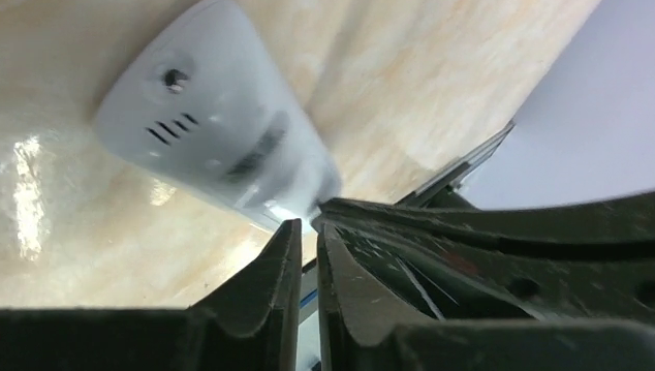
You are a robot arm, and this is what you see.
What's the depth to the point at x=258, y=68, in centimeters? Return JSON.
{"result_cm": 10.7}
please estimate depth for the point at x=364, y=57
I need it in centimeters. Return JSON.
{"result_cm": 18.5}
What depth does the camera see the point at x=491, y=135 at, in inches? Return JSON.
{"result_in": 26.8}
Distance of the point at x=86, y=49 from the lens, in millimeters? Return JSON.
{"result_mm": 87}
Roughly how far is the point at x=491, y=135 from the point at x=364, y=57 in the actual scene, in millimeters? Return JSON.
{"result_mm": 545}
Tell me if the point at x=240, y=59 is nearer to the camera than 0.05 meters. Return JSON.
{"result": false}
